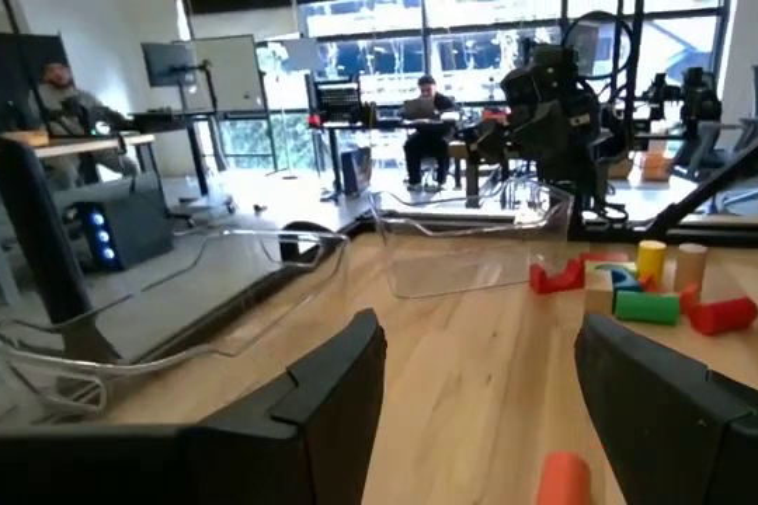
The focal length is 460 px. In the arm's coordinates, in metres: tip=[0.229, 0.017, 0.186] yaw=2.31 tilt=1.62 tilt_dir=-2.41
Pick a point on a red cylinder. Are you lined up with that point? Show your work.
Red cylinder: pixel (717, 317)
Going straight down, the gripper lands: below the picture
Offset right in the picture: about 0.250 m
Offset up in the picture: about 0.289 m
Picture right, in the arm's axes = (cos(yaw), sin(yaw)) = (cos(2.31), sin(2.31)) = (-0.674, 0.739)
Picture up, in the arm's axes = (-sin(yaw), cos(yaw)) = (-0.739, -0.674)
Move = offset right * picture right + offset up * picture up = 0.250 * (-0.674, 0.739) + 0.289 * (-0.739, -0.674) = (-0.382, -0.010) m
New position = tip + move = (0.229, 0.017) + (-0.382, -0.010) = (-0.153, 0.007) m
Distance to move = sqrt((-0.382)^2 + (-0.010)^2) = 0.382 m
Lined up (within 0.02 m)? 0.382 >= 0.02, so no
